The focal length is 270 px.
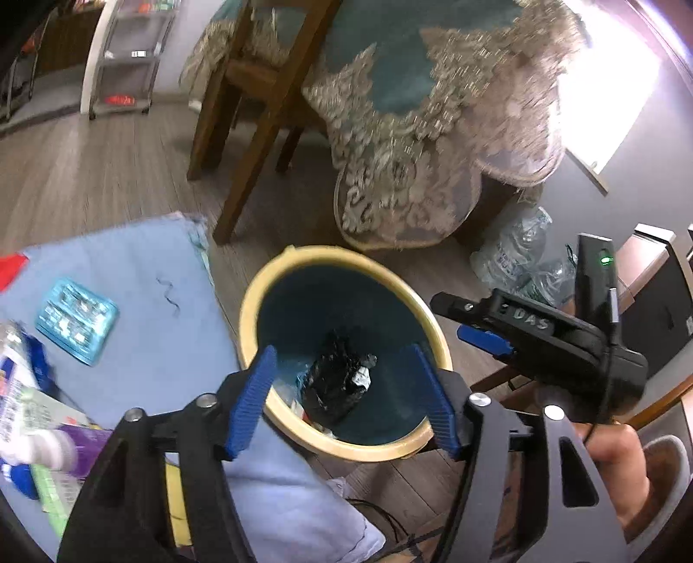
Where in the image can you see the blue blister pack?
[76,321]

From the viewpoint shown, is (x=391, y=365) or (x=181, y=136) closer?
(x=391, y=365)

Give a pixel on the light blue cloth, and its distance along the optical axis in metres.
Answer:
(152, 347), 0.190 metres

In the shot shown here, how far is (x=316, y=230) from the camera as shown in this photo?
0.442m

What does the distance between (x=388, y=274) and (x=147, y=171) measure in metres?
0.825

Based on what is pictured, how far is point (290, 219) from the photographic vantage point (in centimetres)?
81.1

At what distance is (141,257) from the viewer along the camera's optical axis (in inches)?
9.10

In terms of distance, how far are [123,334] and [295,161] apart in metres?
1.089

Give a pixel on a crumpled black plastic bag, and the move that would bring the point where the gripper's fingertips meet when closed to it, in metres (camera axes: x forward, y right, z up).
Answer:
[336, 381], offset (0.273, -0.011, -0.120)

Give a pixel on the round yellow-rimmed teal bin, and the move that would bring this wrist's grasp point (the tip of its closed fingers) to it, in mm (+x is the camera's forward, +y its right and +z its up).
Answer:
(260, 299), offset (119, -80, 20)

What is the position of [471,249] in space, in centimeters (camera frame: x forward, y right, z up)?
(133.9, 70.0, 19.0)

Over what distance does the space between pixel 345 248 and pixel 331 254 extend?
6.6 cm

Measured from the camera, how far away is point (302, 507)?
162 millimetres

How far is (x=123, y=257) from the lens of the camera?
0.718 ft

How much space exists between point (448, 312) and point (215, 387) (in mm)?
202

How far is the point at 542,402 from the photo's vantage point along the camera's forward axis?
126 mm

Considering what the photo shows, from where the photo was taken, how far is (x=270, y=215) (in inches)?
30.64

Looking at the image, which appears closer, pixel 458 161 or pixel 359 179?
pixel 458 161

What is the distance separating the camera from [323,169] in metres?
1.179

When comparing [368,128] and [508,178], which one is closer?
[508,178]

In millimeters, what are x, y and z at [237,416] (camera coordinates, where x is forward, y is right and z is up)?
(70, -32, -41)
